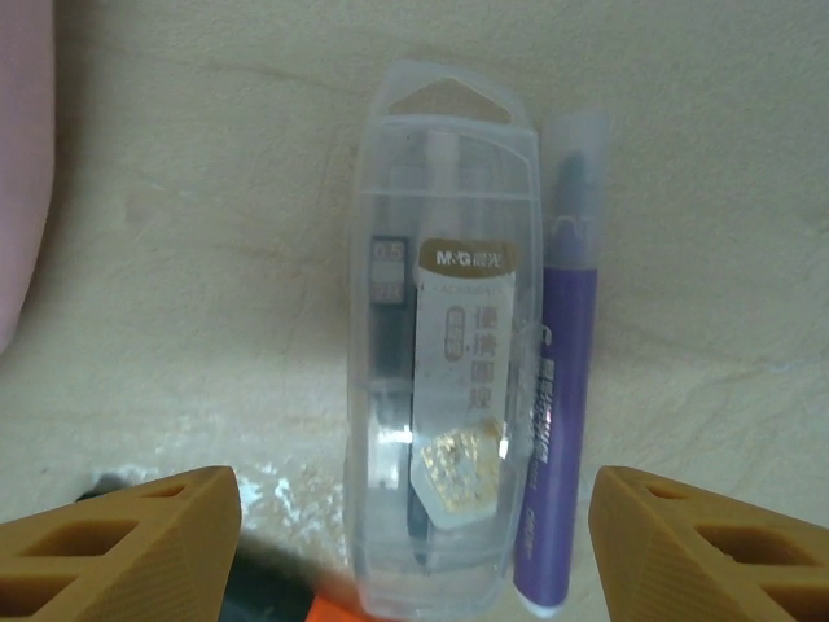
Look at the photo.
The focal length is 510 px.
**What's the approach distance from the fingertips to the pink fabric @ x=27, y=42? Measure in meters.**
0.069 m

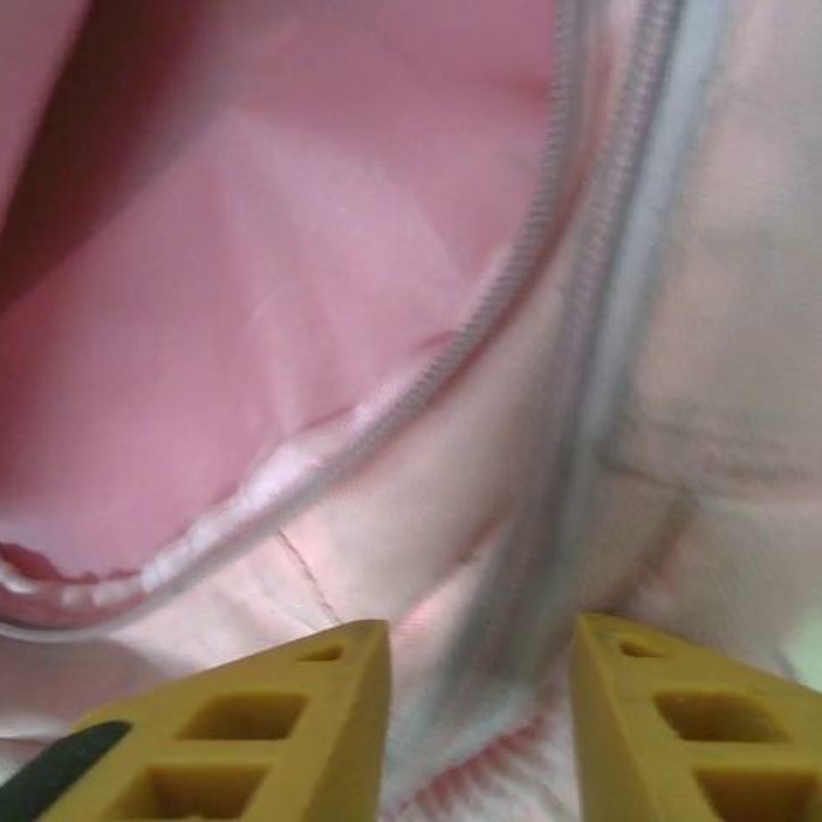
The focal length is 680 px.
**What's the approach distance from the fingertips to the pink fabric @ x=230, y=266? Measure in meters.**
0.074 m

